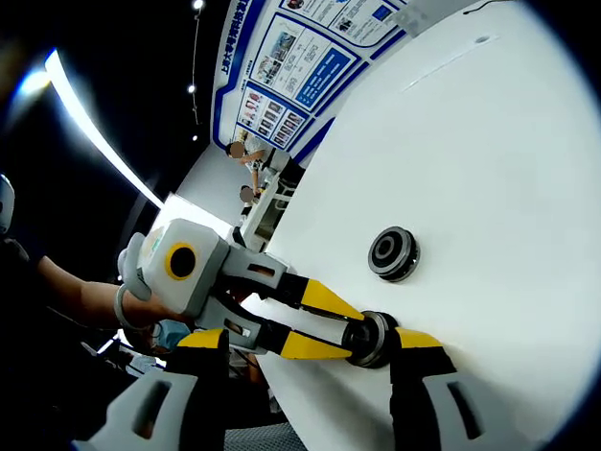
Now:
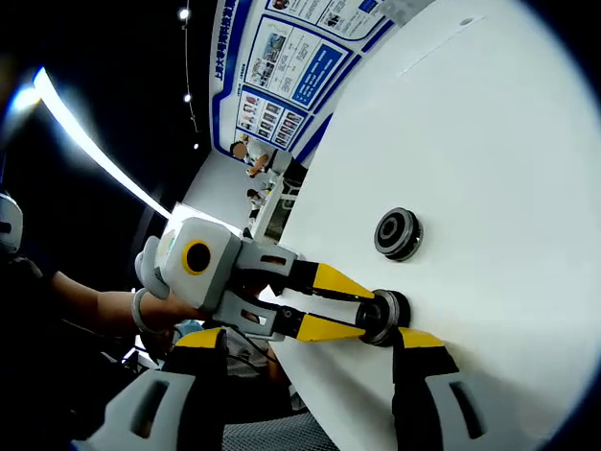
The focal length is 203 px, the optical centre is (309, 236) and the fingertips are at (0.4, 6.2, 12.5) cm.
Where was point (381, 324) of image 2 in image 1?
[369, 346]
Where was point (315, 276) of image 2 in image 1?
[304, 292]
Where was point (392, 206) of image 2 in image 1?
[389, 225]
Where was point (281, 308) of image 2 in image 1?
[266, 322]
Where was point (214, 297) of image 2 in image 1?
[197, 304]
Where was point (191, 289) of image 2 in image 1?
[173, 294]
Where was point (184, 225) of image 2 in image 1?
[170, 227]
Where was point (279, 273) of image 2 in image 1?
[266, 285]
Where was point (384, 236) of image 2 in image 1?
[380, 255]
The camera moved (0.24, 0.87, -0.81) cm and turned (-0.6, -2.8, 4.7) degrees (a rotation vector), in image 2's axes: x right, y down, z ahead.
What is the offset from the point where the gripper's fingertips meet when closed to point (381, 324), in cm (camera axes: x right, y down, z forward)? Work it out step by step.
Match in image 1: (369, 346)
Lens distortion: too large to triangulate
Depth by eye ≈ 12.3 cm
Right of the camera ≈ 4.8 cm
Down from the camera ≈ 5.9 cm
From the fingertips = (right, down, depth) - fingertips = (4.8, 5.9, 12.3) - (0.4, 6.2, 12.5) = (4.4, -0.3, -0.2) cm
Between the fingers? maybe
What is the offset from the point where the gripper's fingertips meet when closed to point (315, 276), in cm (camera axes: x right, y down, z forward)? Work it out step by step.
Match in image 1: (304, 292)
Lens distortion: small
Corrected for the turn = (304, 292) rotated by (0.6, 2.8, -4.7) degrees = (318, 290)
Disparity in y = 290 - 276 = 14 px
Pixels from centre = 290 - 236 = 54 px
Depth = (focal length * move down - pixels from centre * move ahead) / disparity = (203 * 0.87 - 54 * (-0.81)) / 14 = (176.61 - (-43.74)) / 14 = 220.35 / 14 = 15.7 cm
Right of the camera = (x - centre x) * depth / focal length = (315 - 309) * 15.7 / 203 = 0.5 cm
Down from the camera = (y - centre y) * depth / focal length = (276 - 236) * 15.7 / 203 = 3.1 cm
From the fingertips = (right, down, depth) - fingertips = (0.5, 3.1, 15.7) - (0.4, 6.2, 12.5) = (0.1, -3.1, 3.2) cm
Between the fingers? no
